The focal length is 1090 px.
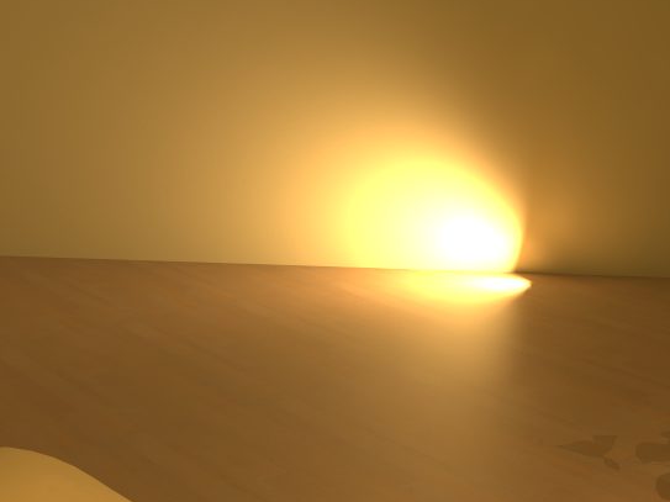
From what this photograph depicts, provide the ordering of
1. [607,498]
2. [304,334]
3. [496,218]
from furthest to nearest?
[496,218] → [304,334] → [607,498]

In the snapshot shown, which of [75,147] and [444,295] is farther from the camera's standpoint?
[75,147]

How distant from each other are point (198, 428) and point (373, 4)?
183 centimetres

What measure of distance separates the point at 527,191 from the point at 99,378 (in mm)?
1718

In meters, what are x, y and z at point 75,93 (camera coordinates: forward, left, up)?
(4.01, 0.94, 0.57)

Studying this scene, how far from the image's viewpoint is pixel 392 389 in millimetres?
2788

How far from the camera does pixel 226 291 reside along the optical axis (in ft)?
12.1

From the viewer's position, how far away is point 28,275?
3.91m

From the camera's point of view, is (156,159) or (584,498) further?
(156,159)

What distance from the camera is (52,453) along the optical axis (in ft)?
7.94

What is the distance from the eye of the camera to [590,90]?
3760mm

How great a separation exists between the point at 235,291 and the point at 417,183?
769 millimetres

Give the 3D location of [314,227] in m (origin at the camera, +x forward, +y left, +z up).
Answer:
(4.01, 0.08, 0.09)

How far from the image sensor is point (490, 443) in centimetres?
245

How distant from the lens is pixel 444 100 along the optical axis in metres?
3.84

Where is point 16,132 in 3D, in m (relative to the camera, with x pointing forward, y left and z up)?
(4.08, 1.17, 0.44)

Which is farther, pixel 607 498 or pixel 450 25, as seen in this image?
pixel 450 25

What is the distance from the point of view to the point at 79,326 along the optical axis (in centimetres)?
332

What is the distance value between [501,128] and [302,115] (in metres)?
0.71

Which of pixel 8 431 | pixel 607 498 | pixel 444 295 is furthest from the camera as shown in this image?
pixel 444 295

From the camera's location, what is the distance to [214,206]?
4039 millimetres

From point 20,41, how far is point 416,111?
1450 millimetres

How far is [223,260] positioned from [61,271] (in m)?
0.58
